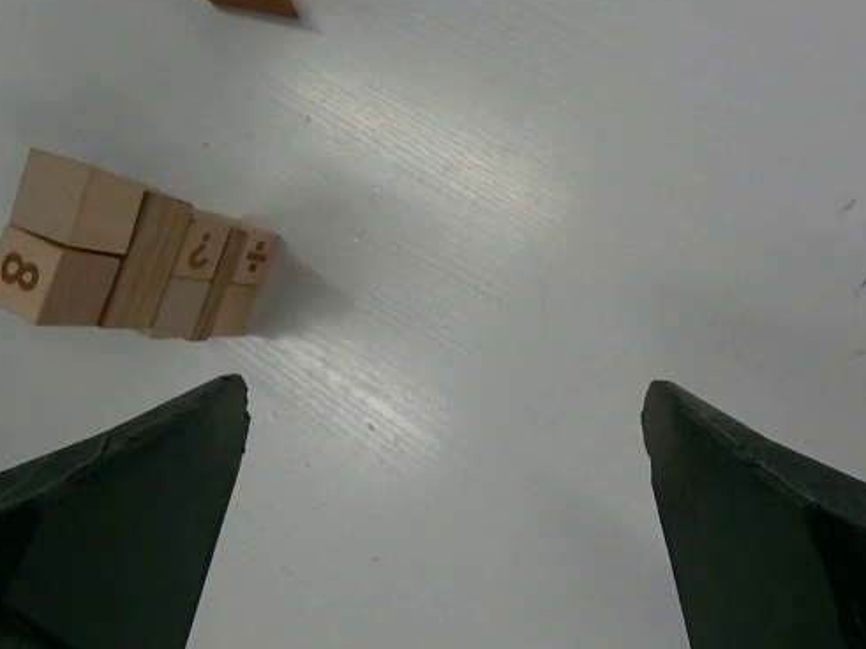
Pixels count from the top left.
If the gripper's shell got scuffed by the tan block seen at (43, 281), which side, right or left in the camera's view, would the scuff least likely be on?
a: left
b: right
b
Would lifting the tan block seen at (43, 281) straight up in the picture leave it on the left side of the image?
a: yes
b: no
a
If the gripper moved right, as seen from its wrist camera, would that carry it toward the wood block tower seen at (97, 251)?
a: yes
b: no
b
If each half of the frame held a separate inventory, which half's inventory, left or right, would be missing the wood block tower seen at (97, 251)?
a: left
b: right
b
